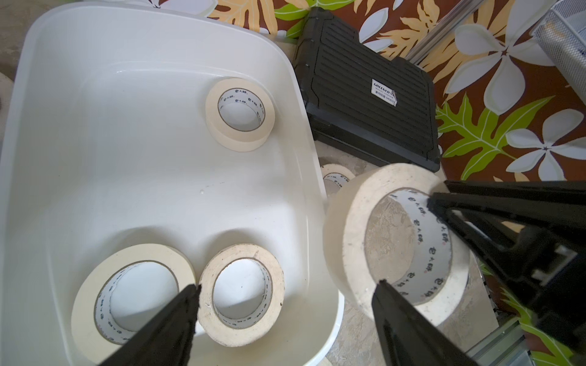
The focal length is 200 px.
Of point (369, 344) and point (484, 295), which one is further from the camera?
point (484, 295)

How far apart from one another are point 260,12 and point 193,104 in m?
0.27

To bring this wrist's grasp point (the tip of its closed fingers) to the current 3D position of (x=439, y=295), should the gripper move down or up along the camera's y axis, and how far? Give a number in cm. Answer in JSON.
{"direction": "down", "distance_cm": 3.3}

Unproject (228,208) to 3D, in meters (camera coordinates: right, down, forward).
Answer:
(-0.100, 0.043, 0.332)

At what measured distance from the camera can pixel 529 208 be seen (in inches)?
4.82

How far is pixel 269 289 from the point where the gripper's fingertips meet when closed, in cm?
22.4

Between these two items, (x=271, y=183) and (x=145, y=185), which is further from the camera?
(x=271, y=183)

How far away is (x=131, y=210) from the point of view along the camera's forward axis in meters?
0.28

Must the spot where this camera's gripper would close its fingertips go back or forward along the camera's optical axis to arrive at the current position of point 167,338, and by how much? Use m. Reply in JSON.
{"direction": "back", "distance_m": 0.023}

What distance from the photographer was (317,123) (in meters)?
0.38

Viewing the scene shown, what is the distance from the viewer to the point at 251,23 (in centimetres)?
47.5

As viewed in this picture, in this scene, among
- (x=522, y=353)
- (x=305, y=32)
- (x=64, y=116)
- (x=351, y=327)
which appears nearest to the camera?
(x=64, y=116)

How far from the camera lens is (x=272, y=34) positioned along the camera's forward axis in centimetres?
51.2

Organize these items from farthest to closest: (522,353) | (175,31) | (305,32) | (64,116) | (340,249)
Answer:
1. (522,353)
2. (305,32)
3. (175,31)
4. (64,116)
5. (340,249)

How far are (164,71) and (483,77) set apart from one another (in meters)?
0.75

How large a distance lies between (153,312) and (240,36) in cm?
40.0

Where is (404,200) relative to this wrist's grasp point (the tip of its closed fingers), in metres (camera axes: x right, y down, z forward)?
(0.104, -0.033, 0.093)

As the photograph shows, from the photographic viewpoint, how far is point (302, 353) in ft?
0.80

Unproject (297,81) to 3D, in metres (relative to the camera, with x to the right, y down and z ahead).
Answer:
(0.011, -0.154, 0.343)

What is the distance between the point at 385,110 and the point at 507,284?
36.1 centimetres

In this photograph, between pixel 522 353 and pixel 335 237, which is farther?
pixel 522 353

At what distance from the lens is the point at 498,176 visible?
52.5 centimetres

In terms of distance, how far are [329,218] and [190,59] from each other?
357 mm

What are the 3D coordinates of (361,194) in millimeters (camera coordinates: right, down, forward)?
(52, 10, 151)

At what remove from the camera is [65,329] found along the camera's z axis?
0.21 meters

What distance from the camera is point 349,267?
14.1 centimetres

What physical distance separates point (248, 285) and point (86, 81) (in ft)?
1.19
